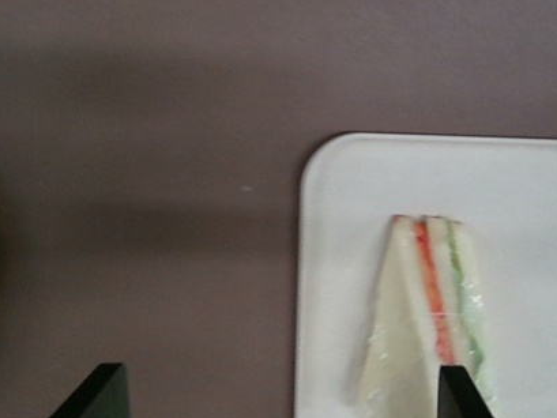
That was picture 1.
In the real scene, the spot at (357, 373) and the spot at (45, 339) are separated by 8.2 in, point to point.
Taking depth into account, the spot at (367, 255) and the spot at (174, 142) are 5.4 in apart.
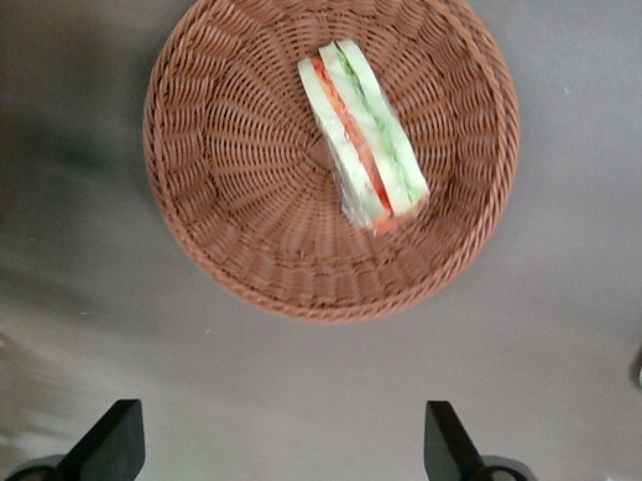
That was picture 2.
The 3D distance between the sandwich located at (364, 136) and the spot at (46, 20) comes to 11.5 in.
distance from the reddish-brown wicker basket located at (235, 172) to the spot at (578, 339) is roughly 15.1 in
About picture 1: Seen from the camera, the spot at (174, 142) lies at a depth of 12.5 in.
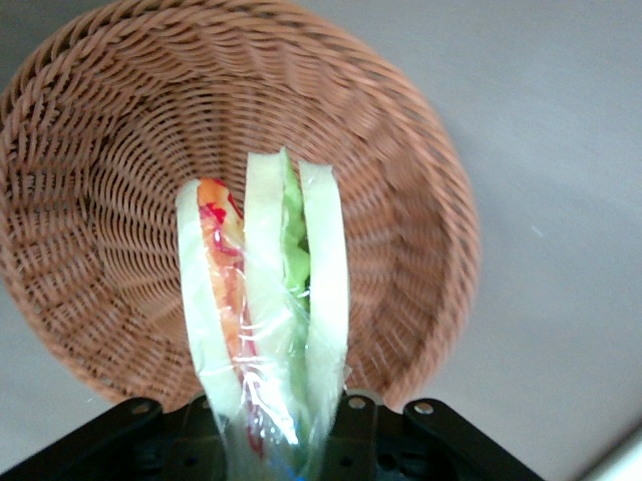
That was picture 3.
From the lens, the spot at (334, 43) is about 7.0 in away.
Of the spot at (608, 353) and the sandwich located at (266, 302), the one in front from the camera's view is the sandwich located at (266, 302).
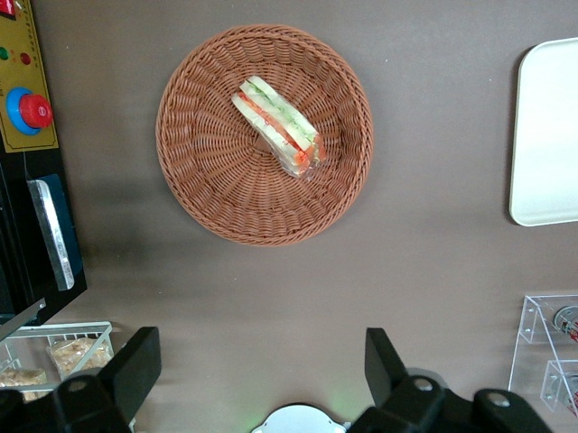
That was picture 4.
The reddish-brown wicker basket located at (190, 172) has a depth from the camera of 20.3 in.
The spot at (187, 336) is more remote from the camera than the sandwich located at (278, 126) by 8.4 in.
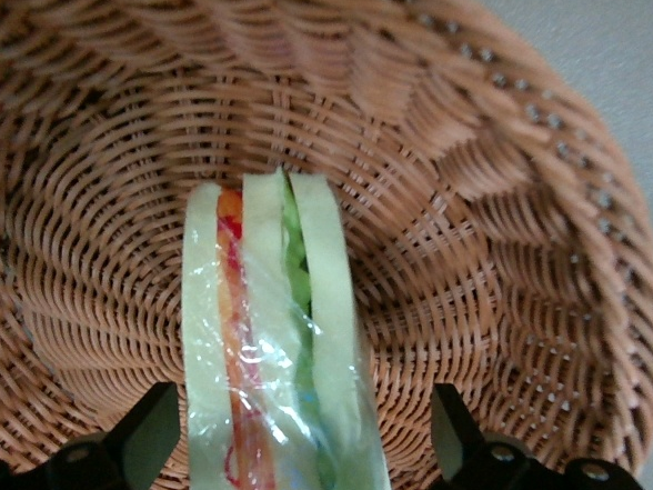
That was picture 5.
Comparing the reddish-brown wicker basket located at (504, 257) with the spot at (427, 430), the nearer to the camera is the reddish-brown wicker basket located at (504, 257).
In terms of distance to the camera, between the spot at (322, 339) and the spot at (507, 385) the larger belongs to the spot at (507, 385).
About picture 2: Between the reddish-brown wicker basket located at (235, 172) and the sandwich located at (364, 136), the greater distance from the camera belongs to the reddish-brown wicker basket.
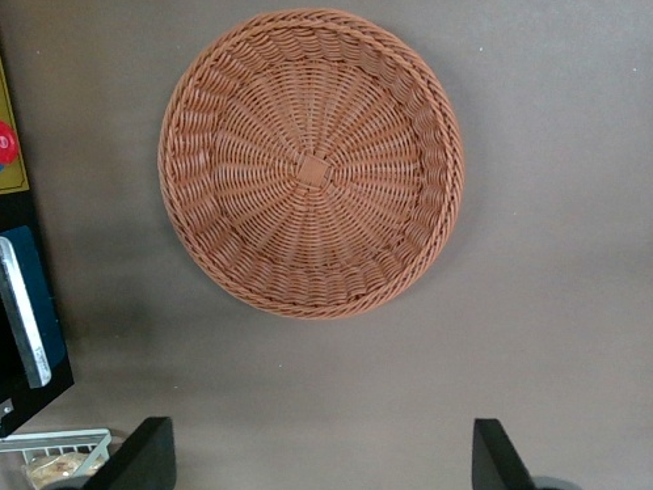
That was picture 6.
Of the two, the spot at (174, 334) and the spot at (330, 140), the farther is the spot at (174, 334).
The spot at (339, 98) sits 20.0 in from the camera.
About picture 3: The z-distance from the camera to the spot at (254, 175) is 4.4 in.
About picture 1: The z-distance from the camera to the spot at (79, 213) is 13.0 in.
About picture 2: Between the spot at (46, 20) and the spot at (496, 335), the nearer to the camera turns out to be the spot at (46, 20).
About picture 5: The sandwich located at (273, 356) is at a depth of 4.6 in.
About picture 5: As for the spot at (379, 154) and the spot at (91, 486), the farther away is the spot at (379, 154).
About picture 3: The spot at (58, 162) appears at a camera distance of 9.5 in.
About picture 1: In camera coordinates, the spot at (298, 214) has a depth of 13.0 in.
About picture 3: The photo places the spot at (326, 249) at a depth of 4.2 in.
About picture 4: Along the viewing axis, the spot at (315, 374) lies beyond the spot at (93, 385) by 21.7 in.
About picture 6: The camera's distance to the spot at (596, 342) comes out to 21.8 in.
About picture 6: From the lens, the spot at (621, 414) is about 22.6 in away.
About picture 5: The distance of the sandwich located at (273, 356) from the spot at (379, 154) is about 3.0 in.
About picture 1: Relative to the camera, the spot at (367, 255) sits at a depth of 13.2 in.
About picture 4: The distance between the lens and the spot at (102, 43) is 19.1 in.
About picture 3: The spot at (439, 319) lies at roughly 9.1 in from the camera.
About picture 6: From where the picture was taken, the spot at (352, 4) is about 19.6 in away.
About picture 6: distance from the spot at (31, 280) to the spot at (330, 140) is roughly 13.0 in
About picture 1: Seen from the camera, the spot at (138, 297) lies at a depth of 13.7 in.
